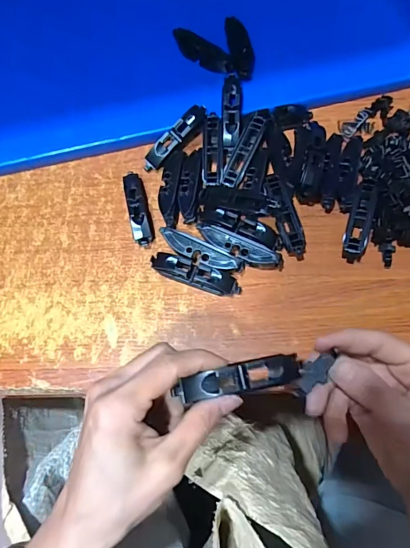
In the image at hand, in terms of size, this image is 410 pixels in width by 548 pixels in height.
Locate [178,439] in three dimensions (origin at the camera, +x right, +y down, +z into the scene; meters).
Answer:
(-0.015, 0.091, 0.216)

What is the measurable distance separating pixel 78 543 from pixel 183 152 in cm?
32.1

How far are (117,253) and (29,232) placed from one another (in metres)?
0.091

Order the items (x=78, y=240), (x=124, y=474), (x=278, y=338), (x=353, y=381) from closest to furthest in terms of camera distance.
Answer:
(x=124, y=474)
(x=353, y=381)
(x=278, y=338)
(x=78, y=240)

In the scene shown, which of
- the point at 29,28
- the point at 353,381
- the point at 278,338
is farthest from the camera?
the point at 29,28

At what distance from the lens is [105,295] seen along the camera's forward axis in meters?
0.352

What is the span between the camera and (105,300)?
0.350m

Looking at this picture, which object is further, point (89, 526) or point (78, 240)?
point (78, 240)

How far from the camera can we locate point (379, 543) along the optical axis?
372mm

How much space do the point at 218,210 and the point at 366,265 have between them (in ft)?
0.460

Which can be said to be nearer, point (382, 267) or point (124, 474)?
point (124, 474)

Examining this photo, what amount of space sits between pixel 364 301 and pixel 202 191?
0.573ft

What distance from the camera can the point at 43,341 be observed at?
0.338m

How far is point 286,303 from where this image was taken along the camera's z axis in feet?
1.120

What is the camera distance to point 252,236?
1.144ft

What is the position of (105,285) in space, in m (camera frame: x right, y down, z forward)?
(-0.089, 0.010, 0.355)

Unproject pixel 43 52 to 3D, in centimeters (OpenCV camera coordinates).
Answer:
(-21.2, -29.1, 51.7)

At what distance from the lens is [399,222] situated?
1.143 feet

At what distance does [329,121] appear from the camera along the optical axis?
16.03 inches

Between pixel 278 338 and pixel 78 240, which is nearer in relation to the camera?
pixel 278 338

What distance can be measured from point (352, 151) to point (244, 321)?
7.60 inches

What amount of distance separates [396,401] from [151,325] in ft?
0.644

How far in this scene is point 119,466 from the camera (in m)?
0.200
